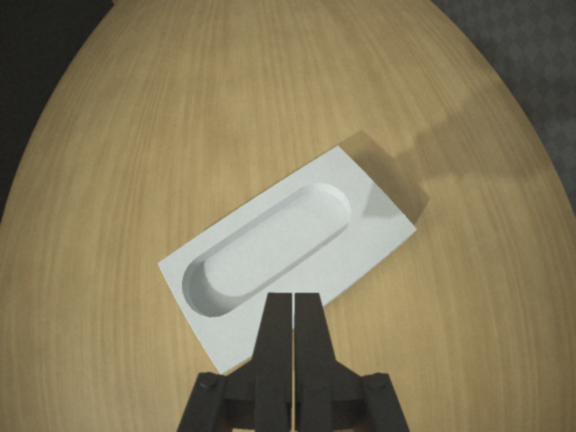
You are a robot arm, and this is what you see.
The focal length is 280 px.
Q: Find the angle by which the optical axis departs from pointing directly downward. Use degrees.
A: 24°
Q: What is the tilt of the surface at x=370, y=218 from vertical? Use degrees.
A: 90°
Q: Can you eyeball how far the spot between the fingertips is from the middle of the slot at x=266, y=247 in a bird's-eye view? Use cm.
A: 4.6 cm
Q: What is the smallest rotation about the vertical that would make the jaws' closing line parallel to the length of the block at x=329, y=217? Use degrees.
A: 36°
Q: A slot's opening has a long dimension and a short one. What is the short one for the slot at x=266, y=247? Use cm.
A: 4.1 cm
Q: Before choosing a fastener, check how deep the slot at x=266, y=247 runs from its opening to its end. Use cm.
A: 1.2 cm
